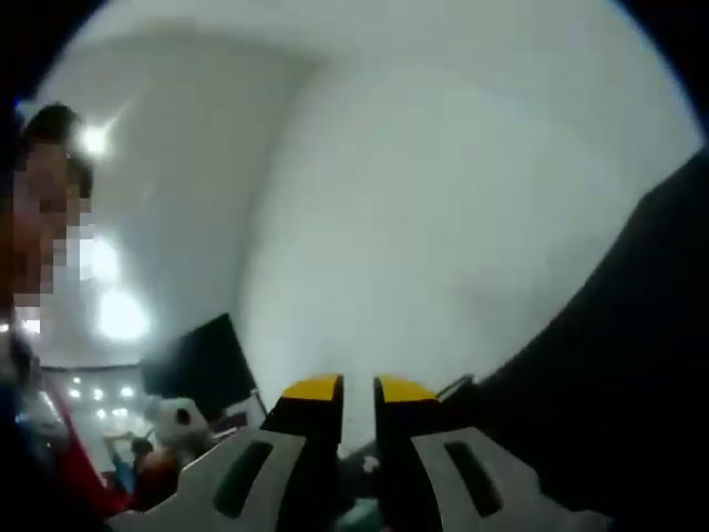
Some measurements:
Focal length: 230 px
the white wall at (442, 222) camera distance ... 61.4 centimeters
greater camera distance (the surface at (284, 298), the surface at (423, 289)) ... the surface at (284, 298)
nearer the camera, the surface at (528, 307) or the surface at (415, 212) ... the surface at (528, 307)
